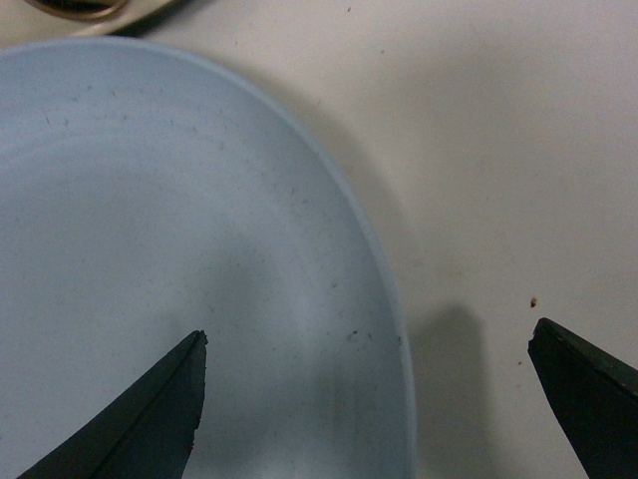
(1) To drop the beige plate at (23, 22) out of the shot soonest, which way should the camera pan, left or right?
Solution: Right.
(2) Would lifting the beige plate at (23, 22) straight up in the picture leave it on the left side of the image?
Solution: Yes.
